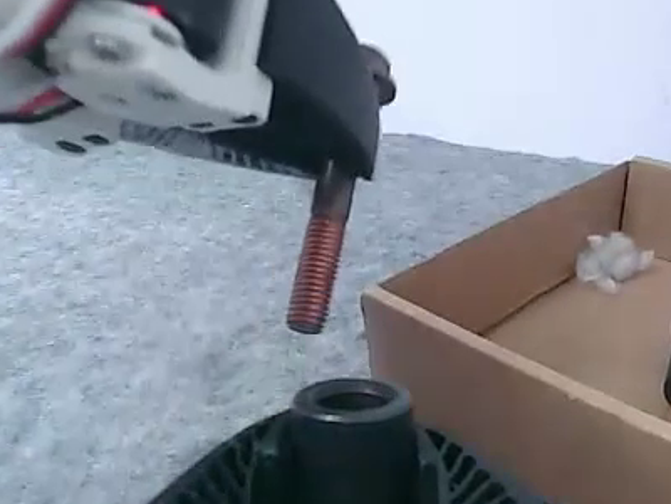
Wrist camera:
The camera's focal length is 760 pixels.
depth to the spot at pixel (x=371, y=471) (metres) = 0.112
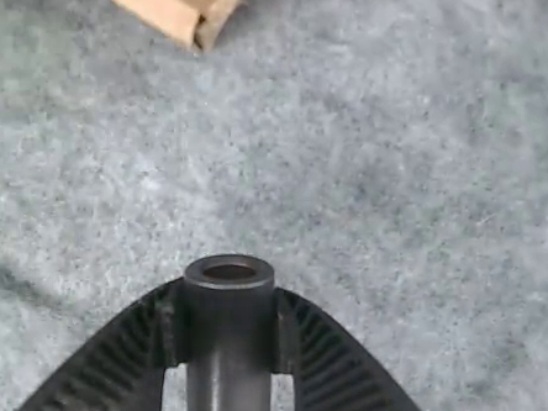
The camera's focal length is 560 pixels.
depth to the dark sleeve located at (x=230, y=361) (metres) = 0.116
